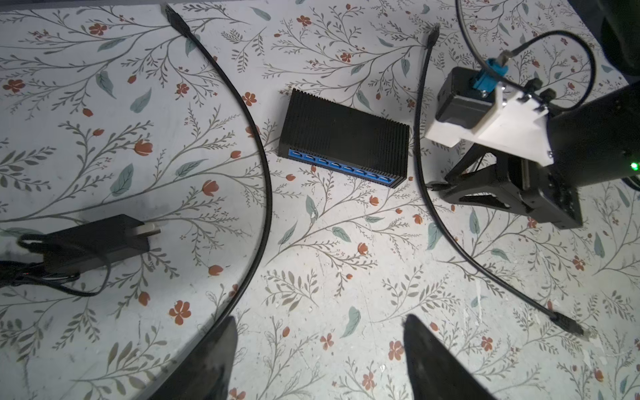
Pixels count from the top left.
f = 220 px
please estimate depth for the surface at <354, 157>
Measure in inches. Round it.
9 inches.
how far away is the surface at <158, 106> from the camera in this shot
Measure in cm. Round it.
24 centimeters.
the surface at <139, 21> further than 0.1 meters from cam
Yes.
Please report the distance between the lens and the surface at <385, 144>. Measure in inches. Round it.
10 inches.
